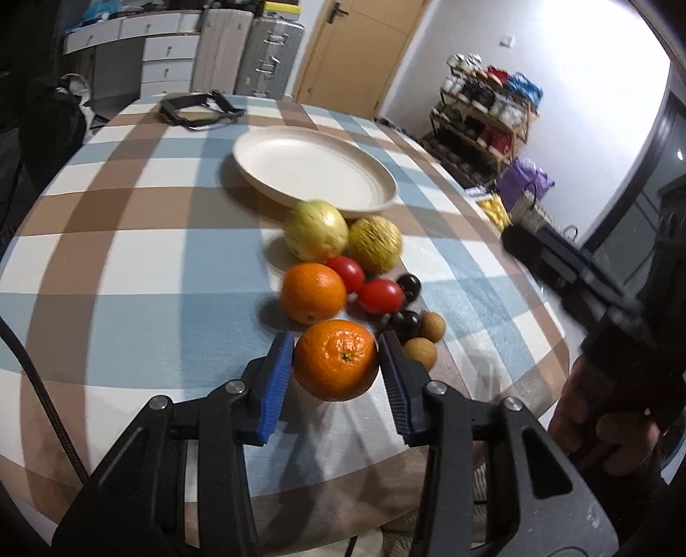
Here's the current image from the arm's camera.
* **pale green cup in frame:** No
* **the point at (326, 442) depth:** 12.4 centimetres
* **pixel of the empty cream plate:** (313, 169)
